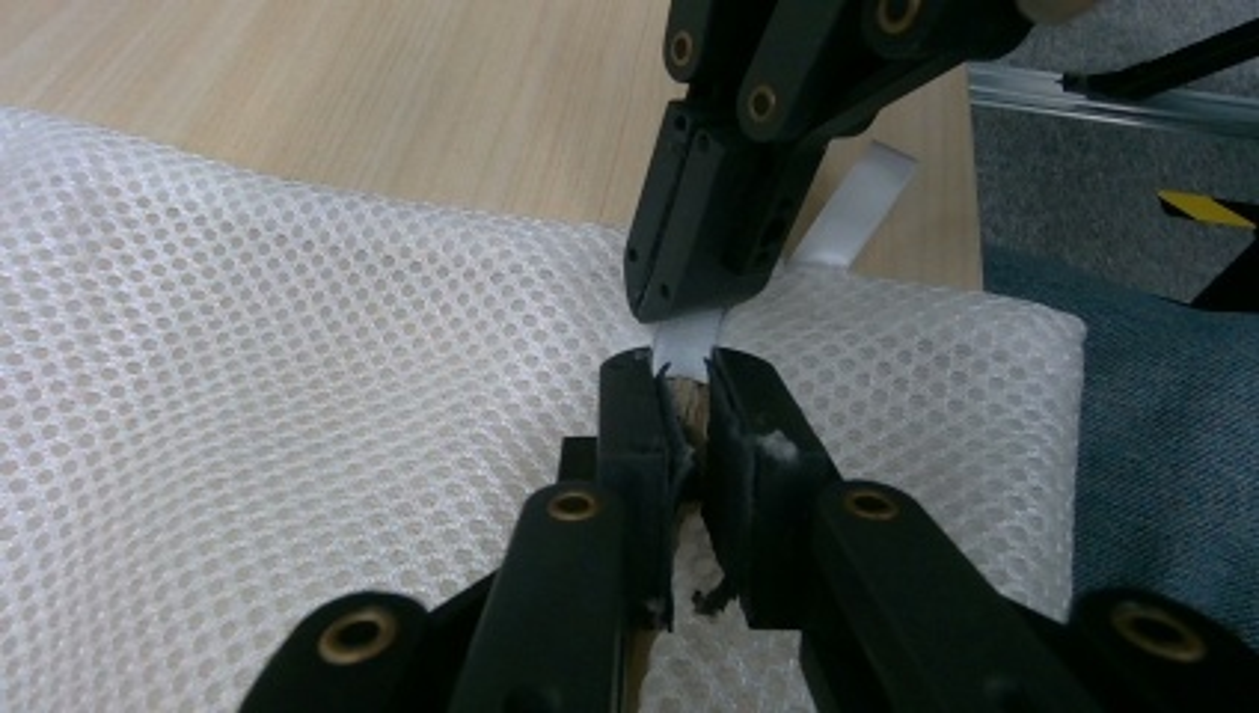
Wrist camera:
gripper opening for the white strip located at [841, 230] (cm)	1.1
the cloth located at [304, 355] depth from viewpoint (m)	0.130
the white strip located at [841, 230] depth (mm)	128
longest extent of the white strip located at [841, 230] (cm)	2.5
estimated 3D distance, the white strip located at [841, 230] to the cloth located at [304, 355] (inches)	4.4
